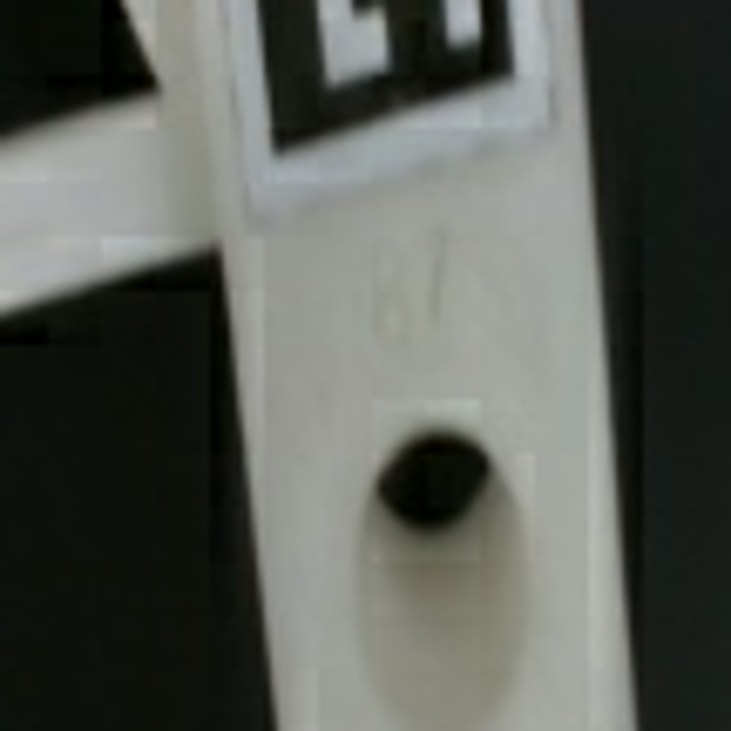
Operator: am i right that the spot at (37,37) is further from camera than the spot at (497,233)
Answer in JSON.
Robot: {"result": true}
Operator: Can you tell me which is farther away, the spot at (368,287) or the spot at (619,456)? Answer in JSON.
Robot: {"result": "spot at (619,456)"}
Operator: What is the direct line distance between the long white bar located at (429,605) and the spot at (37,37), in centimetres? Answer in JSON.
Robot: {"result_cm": 5.4}
